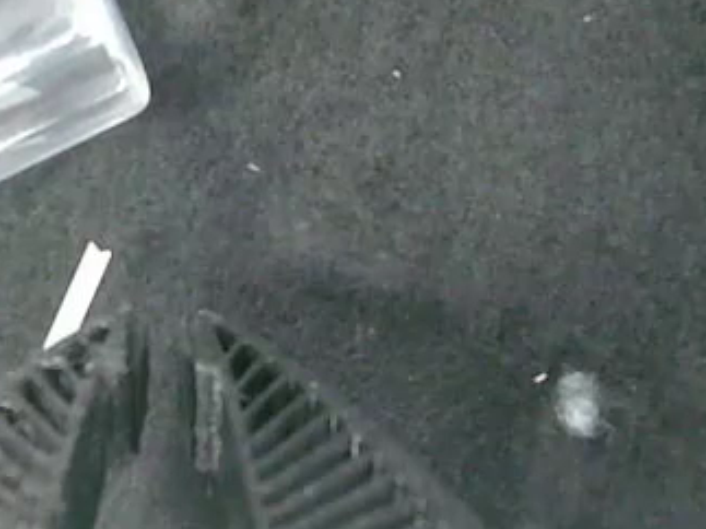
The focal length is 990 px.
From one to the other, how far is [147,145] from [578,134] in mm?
61

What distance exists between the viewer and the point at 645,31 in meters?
0.146

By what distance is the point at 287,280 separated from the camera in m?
0.141

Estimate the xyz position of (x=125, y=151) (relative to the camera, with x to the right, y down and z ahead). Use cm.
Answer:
(-3.2, -1.6, 13.8)

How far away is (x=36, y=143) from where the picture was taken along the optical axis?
5.29 inches

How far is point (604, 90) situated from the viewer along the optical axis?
14.6 centimetres

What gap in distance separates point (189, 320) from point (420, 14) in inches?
2.16

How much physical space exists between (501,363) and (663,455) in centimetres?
2.6

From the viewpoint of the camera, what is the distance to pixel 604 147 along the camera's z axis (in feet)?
0.480

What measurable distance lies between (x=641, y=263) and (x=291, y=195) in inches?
1.97

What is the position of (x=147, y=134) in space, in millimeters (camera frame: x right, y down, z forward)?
(-29, -18, 138)

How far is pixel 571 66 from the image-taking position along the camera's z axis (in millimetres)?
145

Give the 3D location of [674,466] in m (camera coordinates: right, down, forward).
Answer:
(0.044, 0.028, 0.149)

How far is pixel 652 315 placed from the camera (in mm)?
148

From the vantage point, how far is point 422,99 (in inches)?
5.62

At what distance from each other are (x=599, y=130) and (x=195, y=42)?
5.9cm

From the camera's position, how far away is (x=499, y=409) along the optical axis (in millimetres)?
145

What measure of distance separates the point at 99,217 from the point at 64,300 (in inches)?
0.50
